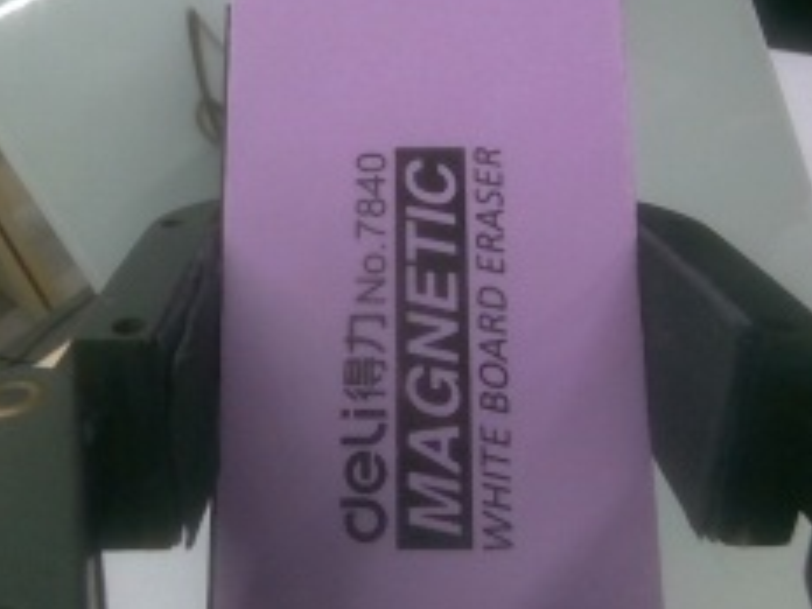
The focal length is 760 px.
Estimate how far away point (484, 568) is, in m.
0.083
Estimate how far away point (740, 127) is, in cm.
23.5
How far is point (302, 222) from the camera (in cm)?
8.9
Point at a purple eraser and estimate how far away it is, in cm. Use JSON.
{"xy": [435, 481], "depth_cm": 8.5}
